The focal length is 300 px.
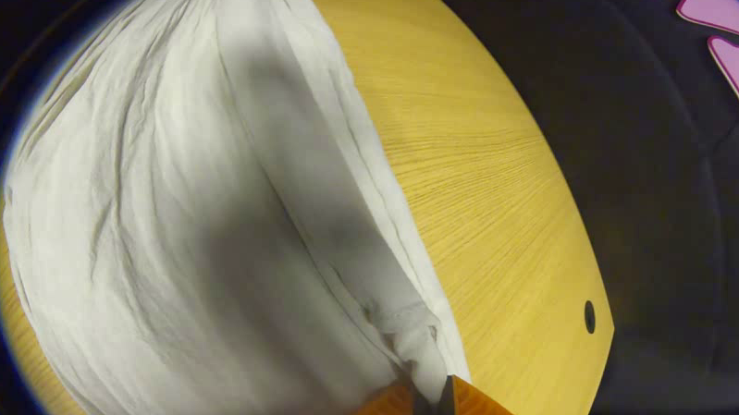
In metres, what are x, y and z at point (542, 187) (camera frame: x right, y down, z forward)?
(0.221, -0.037, 0.339)

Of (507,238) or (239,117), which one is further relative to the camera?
(507,238)

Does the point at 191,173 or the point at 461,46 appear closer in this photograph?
the point at 191,173

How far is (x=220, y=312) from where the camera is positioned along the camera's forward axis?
0.342ft

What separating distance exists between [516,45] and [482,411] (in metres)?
0.539

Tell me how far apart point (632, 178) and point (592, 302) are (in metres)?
0.228

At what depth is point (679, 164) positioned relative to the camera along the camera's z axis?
230mm

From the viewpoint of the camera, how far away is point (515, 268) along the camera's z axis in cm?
24.0

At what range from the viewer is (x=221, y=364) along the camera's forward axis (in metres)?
0.094

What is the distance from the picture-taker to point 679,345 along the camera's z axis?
0.255m

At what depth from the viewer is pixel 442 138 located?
0.255 metres

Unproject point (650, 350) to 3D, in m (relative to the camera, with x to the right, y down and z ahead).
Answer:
(0.529, 0.295, 0.307)

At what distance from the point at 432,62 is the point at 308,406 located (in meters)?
0.373

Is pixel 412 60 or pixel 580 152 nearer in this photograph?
pixel 412 60

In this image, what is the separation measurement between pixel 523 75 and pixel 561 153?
16.5cm

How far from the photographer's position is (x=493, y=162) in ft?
0.939

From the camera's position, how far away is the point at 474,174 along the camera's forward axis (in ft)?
0.845
